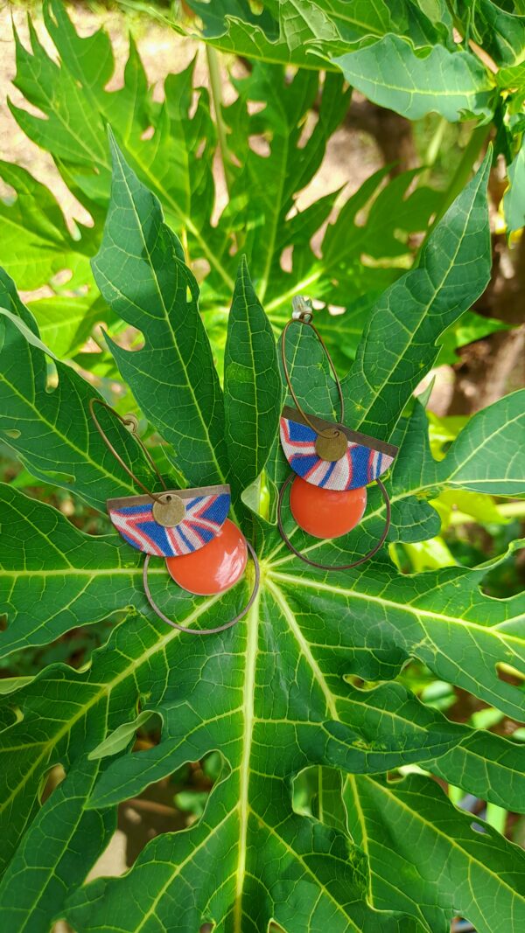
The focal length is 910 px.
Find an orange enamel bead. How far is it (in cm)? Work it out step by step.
Location: (212, 562)
Edge pixels: (179, 585), (245, 541)
Apparent size = √((245 − 179)² + (585 − 541)²) = 79 px
True size ≈ 2.3 cm
Distance = focal length × true size ÷ apparent size = 910 × 2.3 ÷ 79 = 26.5 cm
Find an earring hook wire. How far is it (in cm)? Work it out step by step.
Location: (307, 321)
Edge pixels: (296, 296), (324, 435)
Apparent size = √((324 − 296)² + (435 − 296)²) = 142 px
True size ≈ 4.2 cm
Distance = focal length × true size ÷ apparent size = 910 × 4.2 ÷ 142 = 26.9 cm
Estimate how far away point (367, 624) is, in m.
0.28
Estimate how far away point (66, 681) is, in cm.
26.5
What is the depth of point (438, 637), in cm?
27.7
